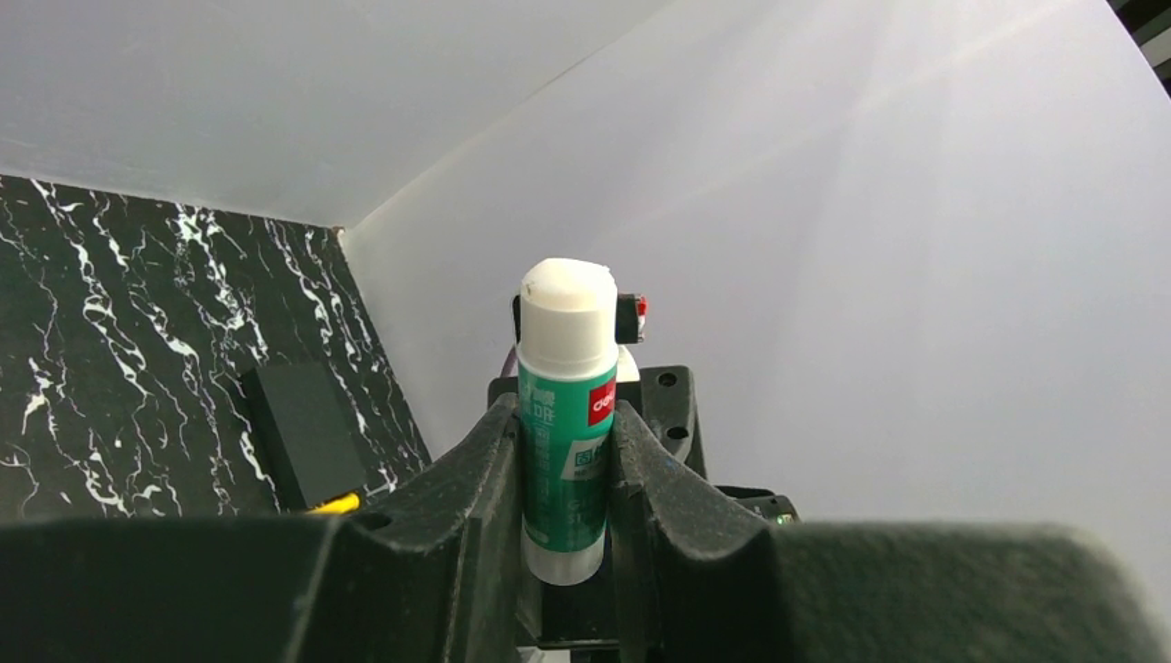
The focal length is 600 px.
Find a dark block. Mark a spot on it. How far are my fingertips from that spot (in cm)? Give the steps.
Where the fingertips would meet: pixel (565, 408), depth ≈ 14.9 cm
Dark block: pixel (307, 445), depth ≈ 64.9 cm
Forward = object depth − fingertip depth = 64.9 − 14.9 = 50.0 cm
Right of the fingertips ≈ -29.0 cm
Down from the fingertips ≈ 10.0 cm
Distance = √(forward² + right² + down²) = √(50.0² + (-29.0)² + 10.0²) = 58.7 cm
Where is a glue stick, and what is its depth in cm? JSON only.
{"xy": [566, 351], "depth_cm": 10.6}
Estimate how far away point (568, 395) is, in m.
0.111
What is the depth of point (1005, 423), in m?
0.656
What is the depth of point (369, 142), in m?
0.770
